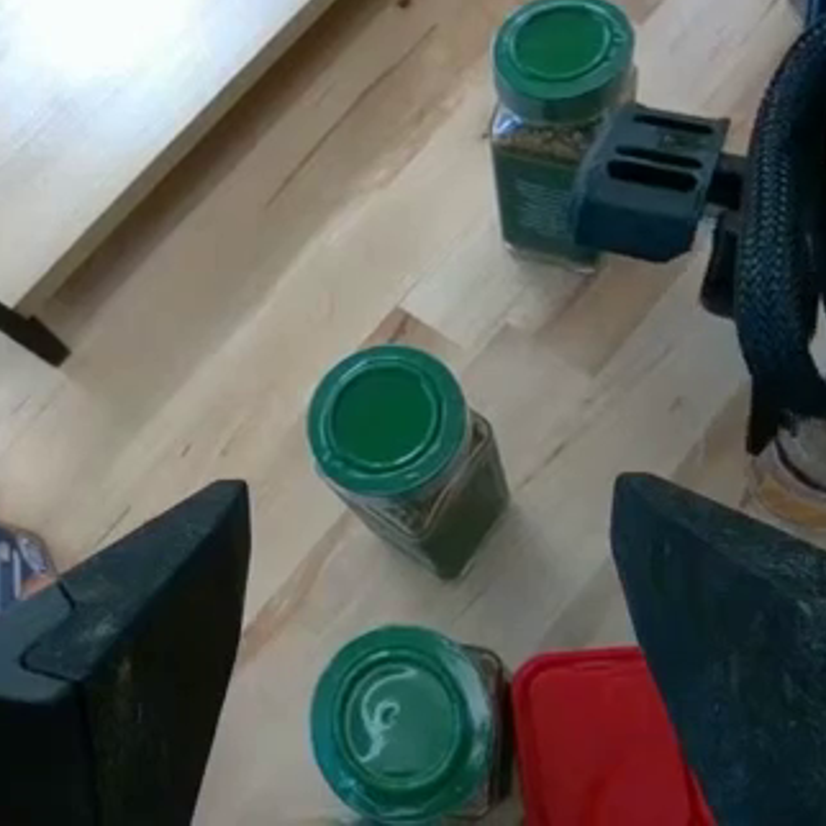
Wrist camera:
<question>Cropping in from just one edge, from which edge, top or bottom, would the green-lidded spice jar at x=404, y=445 survive longer than the green lid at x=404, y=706?</question>
<answer>Bottom</answer>
<question>A caption banner slides in from one edge of the photo. From which edge, top or bottom, must it come to cover the green-lidded spice jar before the green lid?</question>
<answer>Top</answer>
